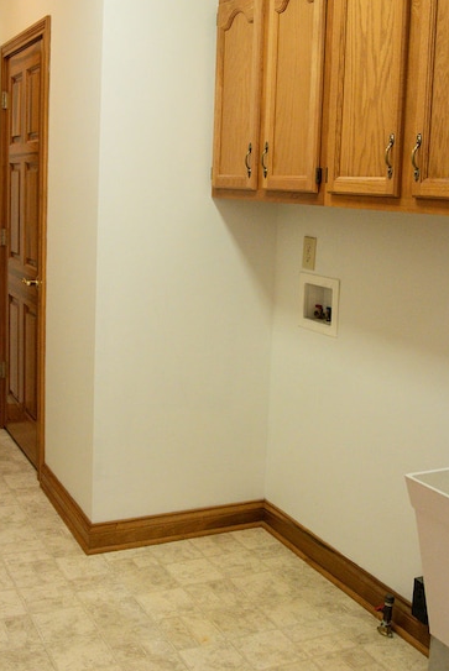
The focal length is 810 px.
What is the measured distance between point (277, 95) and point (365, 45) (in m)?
0.48

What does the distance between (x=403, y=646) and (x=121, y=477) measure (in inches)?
46.6

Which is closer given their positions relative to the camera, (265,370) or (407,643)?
(407,643)

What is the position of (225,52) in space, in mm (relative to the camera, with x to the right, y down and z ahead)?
(5, -1082, 3044)

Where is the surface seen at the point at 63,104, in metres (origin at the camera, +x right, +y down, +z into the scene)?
(-0.69, -0.99, 3.37)

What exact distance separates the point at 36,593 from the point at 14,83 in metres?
2.72

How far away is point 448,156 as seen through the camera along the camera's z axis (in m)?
2.04

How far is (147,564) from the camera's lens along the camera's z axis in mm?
3176

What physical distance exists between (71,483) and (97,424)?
16.9 inches

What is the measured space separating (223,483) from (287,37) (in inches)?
71.9

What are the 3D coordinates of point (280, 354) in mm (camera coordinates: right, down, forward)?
(229, 74, 3438)

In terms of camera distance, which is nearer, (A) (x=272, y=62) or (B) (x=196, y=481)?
(A) (x=272, y=62)

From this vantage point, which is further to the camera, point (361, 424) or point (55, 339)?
point (55, 339)

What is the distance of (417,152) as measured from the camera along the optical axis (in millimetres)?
2130

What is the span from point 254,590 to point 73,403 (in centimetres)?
103

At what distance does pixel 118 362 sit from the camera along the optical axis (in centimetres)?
316

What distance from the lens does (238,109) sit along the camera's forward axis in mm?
2981

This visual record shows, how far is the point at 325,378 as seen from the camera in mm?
3142

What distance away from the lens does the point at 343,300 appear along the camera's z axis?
302cm

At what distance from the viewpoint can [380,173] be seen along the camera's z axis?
7.47ft

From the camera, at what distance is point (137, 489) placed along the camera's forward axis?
130 inches
